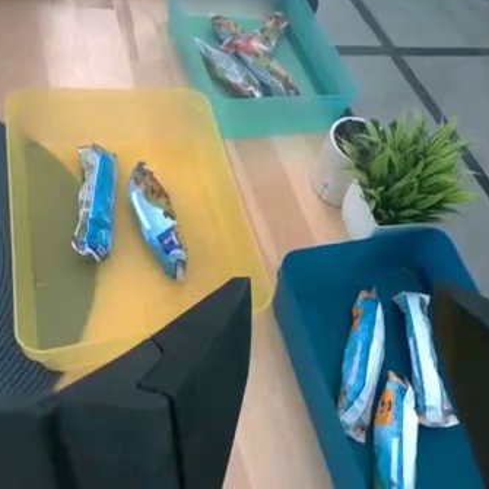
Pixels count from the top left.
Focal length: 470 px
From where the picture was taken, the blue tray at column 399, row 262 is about 50.3 centimeters away.
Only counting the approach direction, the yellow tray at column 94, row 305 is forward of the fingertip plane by 25.6 centimeters.
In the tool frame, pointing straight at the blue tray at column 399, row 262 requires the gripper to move down.
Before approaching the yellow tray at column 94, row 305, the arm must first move 18.5 centimeters left and 15.0 centimeters down.
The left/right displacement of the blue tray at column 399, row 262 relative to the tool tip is 9.8 centimeters right.
